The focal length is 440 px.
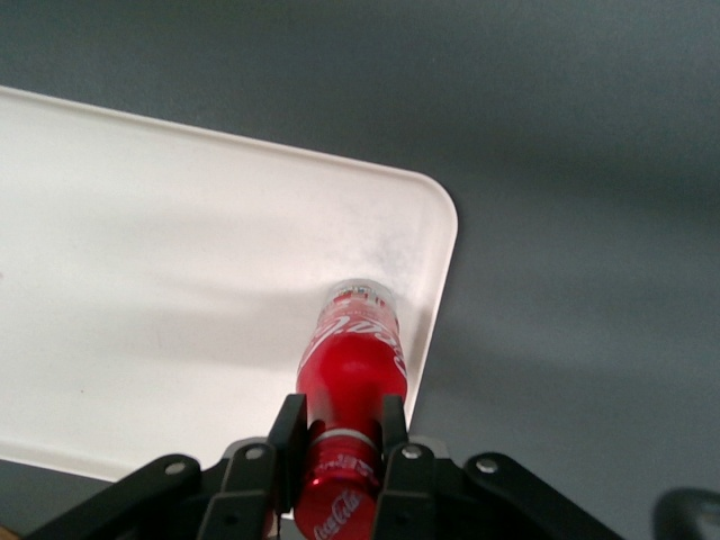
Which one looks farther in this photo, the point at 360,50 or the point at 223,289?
the point at 223,289

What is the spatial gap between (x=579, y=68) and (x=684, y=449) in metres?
0.282

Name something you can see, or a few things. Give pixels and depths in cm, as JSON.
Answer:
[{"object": "tray", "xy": [169, 259], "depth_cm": 30.1}, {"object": "coke bottle", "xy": [349, 360], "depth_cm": 17.0}]

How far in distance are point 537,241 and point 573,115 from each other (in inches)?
3.29

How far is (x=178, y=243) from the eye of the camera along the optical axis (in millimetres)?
299

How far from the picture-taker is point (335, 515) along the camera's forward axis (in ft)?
0.390

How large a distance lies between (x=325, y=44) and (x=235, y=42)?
0.189 ft

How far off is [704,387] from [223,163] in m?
0.372

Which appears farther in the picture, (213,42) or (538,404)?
(538,404)

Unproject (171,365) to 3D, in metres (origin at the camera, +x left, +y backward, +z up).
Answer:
(0.141, -0.315, -0.069)

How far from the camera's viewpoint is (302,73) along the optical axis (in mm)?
277

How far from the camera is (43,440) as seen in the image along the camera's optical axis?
32.9cm

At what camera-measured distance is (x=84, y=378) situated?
0.319 metres

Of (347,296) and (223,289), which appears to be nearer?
(347,296)

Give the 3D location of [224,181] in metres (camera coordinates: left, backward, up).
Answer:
(0.095, -0.290, 0.060)

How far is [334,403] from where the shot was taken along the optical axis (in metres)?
0.150

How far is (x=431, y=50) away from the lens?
0.273 metres

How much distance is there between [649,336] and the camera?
302 millimetres
